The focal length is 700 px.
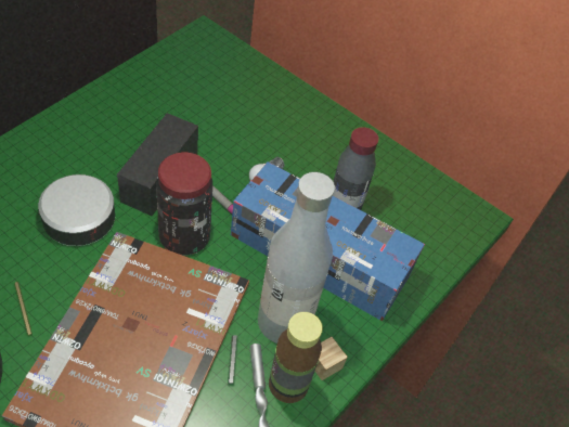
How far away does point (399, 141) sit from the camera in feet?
3.79

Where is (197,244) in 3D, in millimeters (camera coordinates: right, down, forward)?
(-99, 35, 795)

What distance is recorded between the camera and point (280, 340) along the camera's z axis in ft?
2.15

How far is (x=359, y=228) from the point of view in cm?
77.9

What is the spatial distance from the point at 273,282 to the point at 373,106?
0.55m

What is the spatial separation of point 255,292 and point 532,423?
1045 mm

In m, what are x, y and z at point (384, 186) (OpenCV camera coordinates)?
(0.127, -0.034, 0.911)

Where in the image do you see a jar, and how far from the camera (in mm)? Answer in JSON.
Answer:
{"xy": [184, 203], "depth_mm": 731}

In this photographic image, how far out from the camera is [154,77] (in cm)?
98.8

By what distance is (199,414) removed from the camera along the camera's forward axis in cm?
69.6

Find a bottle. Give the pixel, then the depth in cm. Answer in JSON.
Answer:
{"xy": [356, 168], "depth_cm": 78.8}

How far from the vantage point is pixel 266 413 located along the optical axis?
705 mm

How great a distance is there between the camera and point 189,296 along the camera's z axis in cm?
76.6

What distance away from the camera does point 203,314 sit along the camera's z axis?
2.473ft

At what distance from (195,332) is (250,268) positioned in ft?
0.36
